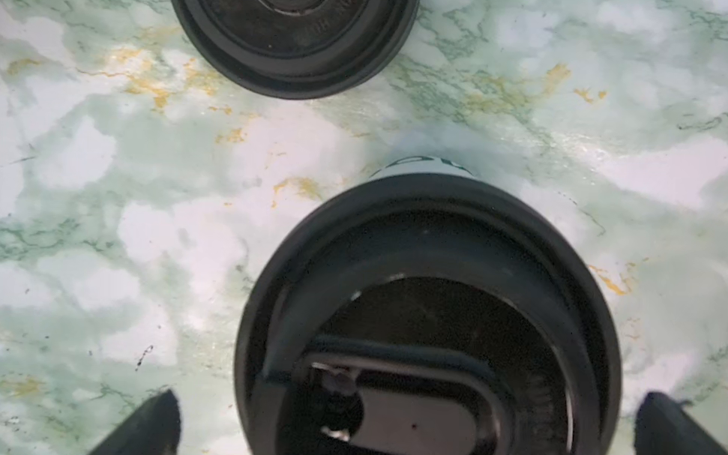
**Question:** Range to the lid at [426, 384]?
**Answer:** Close to 4.3 in.

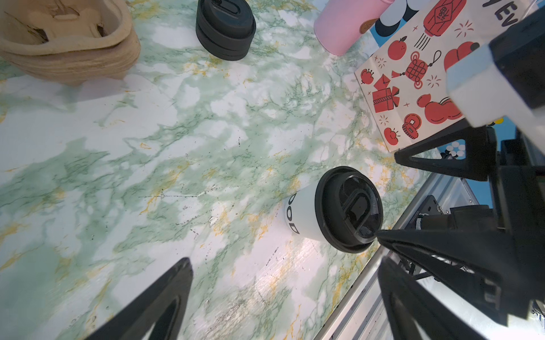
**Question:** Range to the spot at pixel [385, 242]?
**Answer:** Close to 6.2 in.

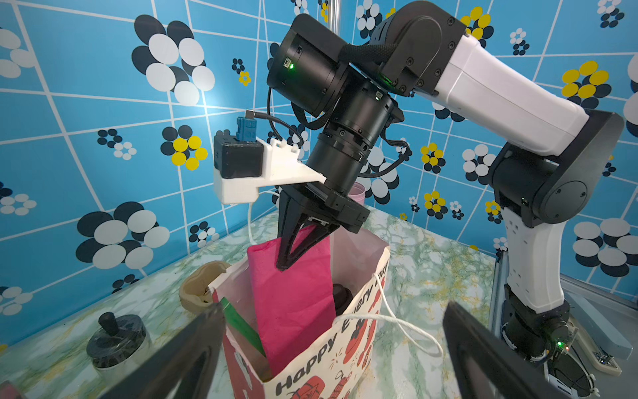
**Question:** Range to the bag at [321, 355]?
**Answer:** Close to 8.1 in.

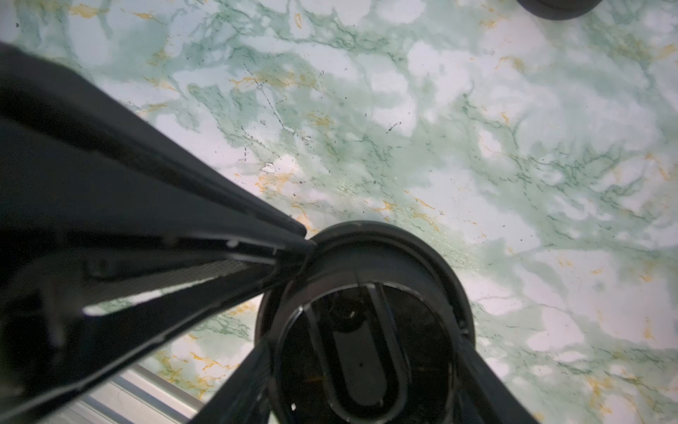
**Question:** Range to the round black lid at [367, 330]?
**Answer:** Close to 3.1 in.

